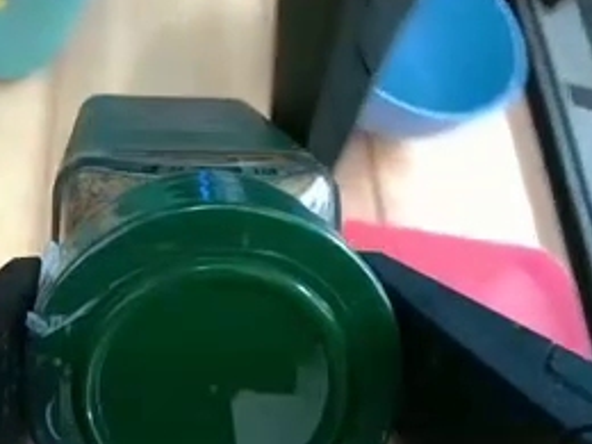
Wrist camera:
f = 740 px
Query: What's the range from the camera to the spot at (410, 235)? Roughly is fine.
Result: 41 cm.
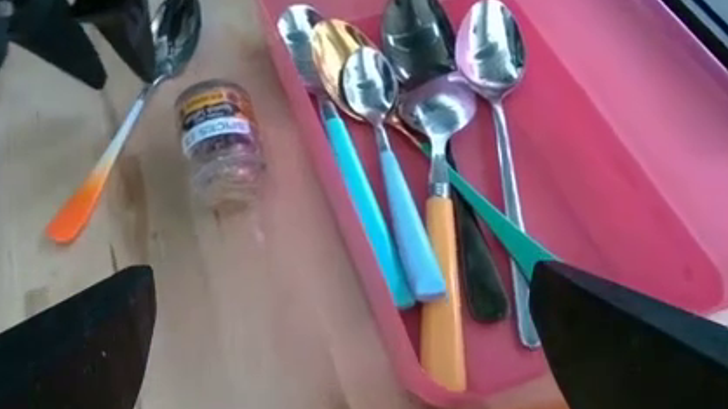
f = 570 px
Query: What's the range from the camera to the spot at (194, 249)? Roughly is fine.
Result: 28 cm.
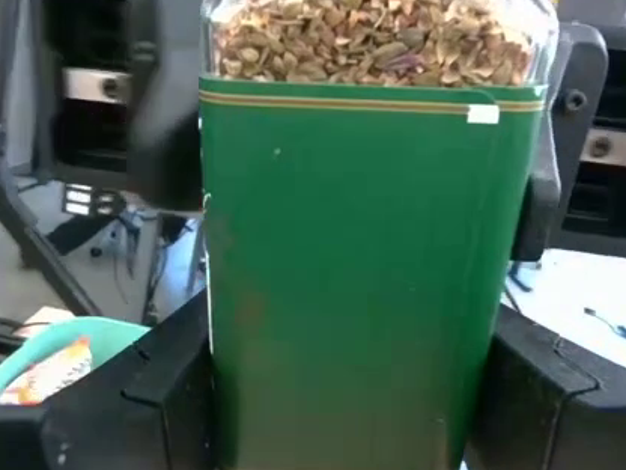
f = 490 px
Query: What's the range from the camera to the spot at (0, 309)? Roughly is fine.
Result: 59 cm.
